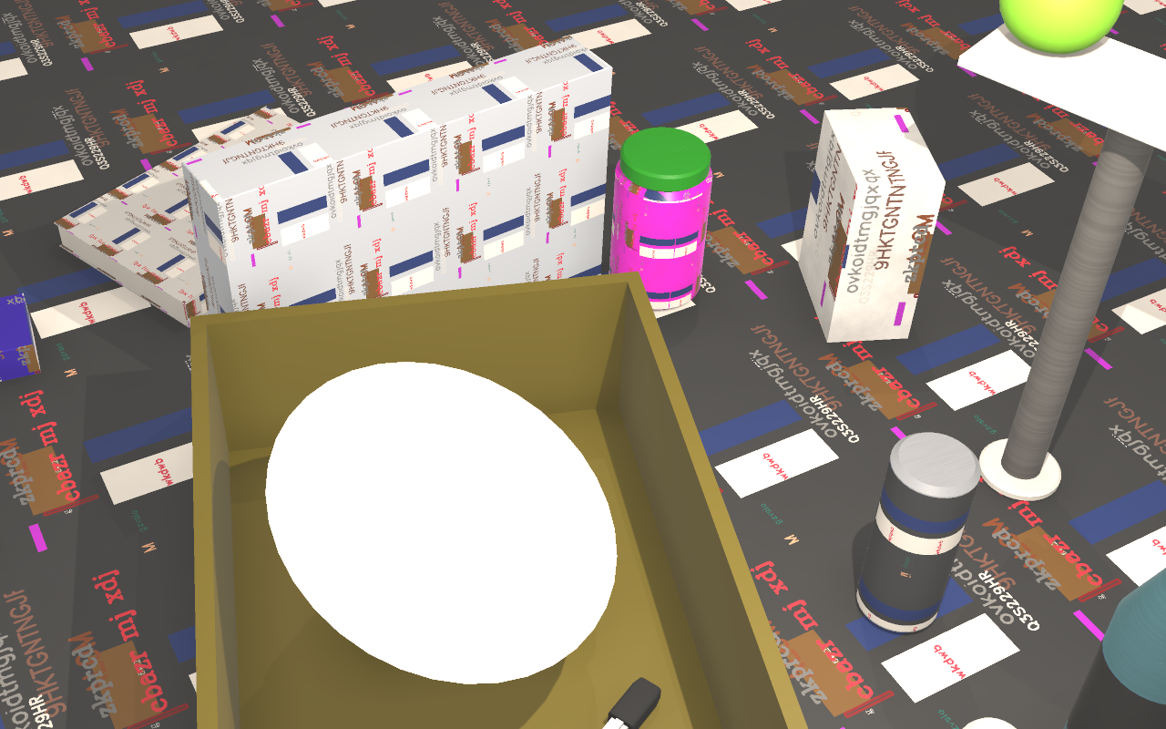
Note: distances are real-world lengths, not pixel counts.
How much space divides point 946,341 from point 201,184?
22.75 inches

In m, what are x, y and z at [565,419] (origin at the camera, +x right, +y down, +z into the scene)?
(-0.013, 0.040, 1.073)

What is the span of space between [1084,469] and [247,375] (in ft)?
1.939

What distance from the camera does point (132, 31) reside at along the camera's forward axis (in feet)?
4.796

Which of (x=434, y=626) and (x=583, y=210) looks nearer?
(x=434, y=626)

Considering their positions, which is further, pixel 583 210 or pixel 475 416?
pixel 583 210

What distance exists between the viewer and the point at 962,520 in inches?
34.62

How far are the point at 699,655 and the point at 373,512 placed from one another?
22.9 cm

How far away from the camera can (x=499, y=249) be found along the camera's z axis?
1102mm

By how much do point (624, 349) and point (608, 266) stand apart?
0.184m

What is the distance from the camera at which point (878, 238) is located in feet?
3.563

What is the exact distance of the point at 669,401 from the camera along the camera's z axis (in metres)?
0.922

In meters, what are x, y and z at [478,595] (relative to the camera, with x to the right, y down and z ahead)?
(-0.059, 0.130, 0.833)

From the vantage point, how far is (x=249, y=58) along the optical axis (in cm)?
143.2

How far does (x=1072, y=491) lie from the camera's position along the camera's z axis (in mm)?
1042

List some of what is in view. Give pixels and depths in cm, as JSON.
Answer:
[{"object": "plate", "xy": [441, 522], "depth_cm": 85.2}, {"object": "can", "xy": [916, 530], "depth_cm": 87.7}]

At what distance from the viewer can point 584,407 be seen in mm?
1080

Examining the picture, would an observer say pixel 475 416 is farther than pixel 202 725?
Yes
